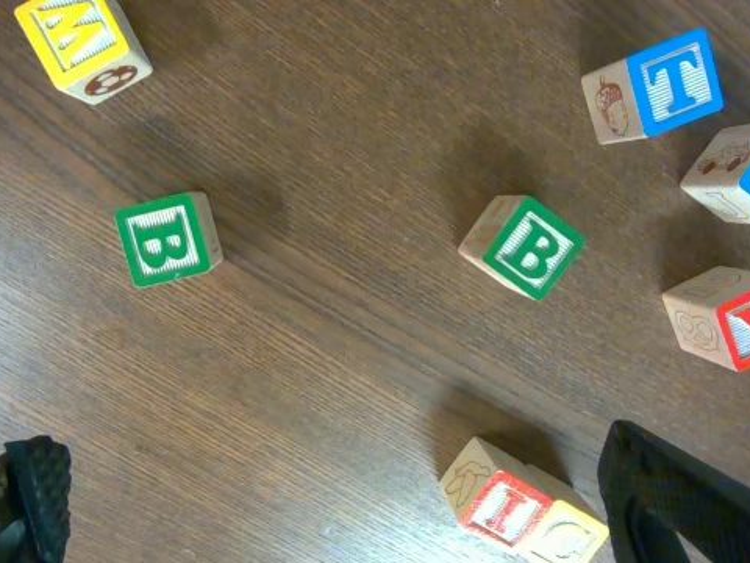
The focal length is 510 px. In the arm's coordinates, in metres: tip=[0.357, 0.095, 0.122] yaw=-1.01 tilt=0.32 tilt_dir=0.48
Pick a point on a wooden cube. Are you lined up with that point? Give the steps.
Wooden cube: pixel (730, 307)
Spot straight below the gripper: (309, 317)
Error right in the image: about 0.166 m
Error up in the image: about 0.011 m
Image right, in the arm's axes = (cos(yaw), sin(yaw)) = (cos(-1.01), sin(-1.01)) = (0.532, -0.847)
Image up, in the arm's axes = (-sin(yaw), cos(yaw)) = (0.847, 0.532)
Move = error right * image right + error up * image up = 0.166 * (0.532, -0.847) + 0.011 * (0.847, 0.532) = (0.098, -0.135) m
New position = tip + move = (0.357, 0.095) + (0.098, -0.135) = (0.455, -0.040) m
Distance to move = sqrt(0.098^2 + (-0.135)^2) = 0.167 m
Lined up (within 0.02 m)? 0.167 >= 0.02, so no
